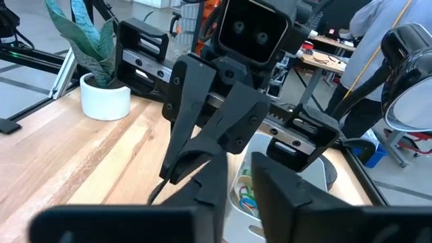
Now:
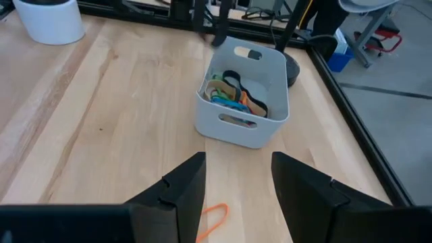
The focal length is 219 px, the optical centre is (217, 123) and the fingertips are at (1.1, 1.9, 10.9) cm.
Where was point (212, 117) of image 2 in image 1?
[243, 227]
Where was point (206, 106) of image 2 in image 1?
[238, 216]
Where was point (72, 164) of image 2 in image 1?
out of view
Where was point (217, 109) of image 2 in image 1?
[248, 219]
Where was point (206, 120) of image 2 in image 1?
[235, 230]
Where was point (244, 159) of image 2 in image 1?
out of view
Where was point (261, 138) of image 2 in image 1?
out of view
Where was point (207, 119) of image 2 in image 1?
[237, 230]
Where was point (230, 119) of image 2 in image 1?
[260, 231]
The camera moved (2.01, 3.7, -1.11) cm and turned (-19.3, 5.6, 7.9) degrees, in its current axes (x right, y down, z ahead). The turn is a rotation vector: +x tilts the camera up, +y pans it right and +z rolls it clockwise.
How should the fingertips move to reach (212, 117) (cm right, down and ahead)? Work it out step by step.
In image 1: (243, 227)
Lens distortion: small
Without the rotation = (243, 227) rotated by (19.3, -5.6, -7.9) degrees = (228, 143)
Disparity in y = 143 - 117 = 26 px
Pixels from centre = 143 - 123 = 20 px
Depth = (focal length × move down - pixels from centre × move ahead) / disparity = (219 × 3.7 - 20 × (-1.11)) / 26 = (810.3 - (-22.2)) / 26 = 832.5 / 26 = 32.0 cm
Right of the camera = (x - centre x) × depth / focal length = (212 - 217) × 32.0 / 219 = -0.7 cm
Down from the camera = (y - centre y) × depth / focal length = (117 - 123) × 32.0 / 219 = -0.9 cm
From the fingertips = (right, down, depth) - fingertips = (-0.7, -0.9, 32.0) - (1.1, 1.9, 10.9) = (-1.8, -2.8, 21.1) cm
Is that point where the fingertips would close? no
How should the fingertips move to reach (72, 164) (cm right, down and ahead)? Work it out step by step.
In image 1: out of view, so can't triangulate
Estimated depth ≈ 28.5 cm
Right of the camera ≈ -19.1 cm
Down from the camera ≈ 5.4 cm
From the fingertips = (right, down, depth) - fingertips = (-19.1, 5.4, 28.5) - (1.1, 1.9, 10.9) = (-20.2, 3.5, 17.6) cm
Is that point where the fingertips would close? no
